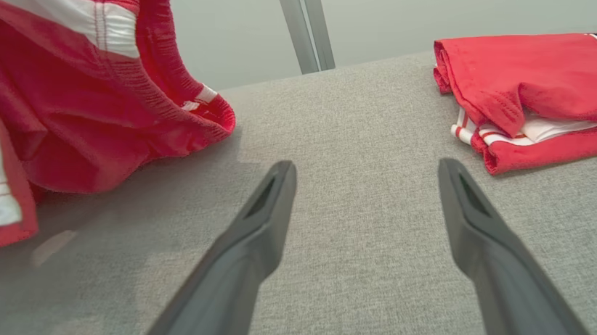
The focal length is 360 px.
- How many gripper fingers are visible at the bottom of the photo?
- Two gripper fingers are visible.
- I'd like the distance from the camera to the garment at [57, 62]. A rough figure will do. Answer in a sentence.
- I'd estimate 205 mm.
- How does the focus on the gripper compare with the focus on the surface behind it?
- Gripper blurry, surface sharper
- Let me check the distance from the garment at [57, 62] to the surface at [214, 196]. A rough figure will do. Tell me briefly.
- Approximately 130 mm.
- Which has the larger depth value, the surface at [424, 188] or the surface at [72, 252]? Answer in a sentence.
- The surface at [72, 252], it's more distant.
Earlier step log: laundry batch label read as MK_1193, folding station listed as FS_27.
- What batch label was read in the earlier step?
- The batch label was read as MK_1193.
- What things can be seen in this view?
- Red and white clothing, grey surface, gripper fingers
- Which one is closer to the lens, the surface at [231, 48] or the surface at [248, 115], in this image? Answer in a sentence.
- The surface at [248, 115] is in front.
